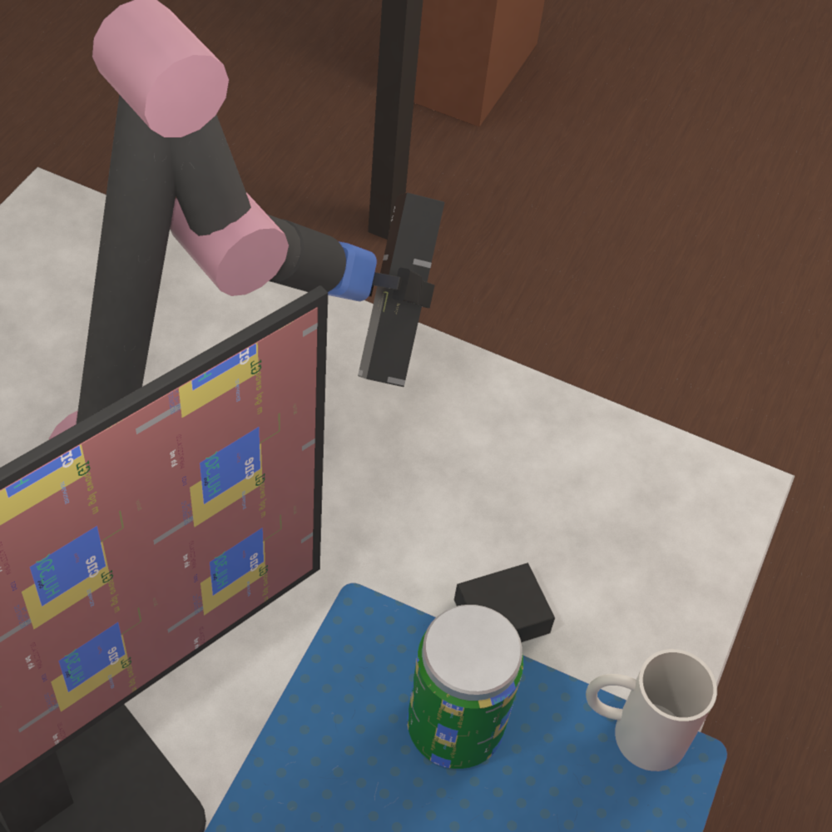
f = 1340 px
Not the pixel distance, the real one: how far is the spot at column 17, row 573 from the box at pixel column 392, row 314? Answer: approx 0.57 m
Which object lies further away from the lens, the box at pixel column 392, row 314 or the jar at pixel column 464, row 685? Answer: The farther one is the box.
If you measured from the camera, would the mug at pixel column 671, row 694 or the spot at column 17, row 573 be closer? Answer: Going with the spot at column 17, row 573.
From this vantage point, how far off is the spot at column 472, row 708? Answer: It's roughly 1.07 m from the lens.
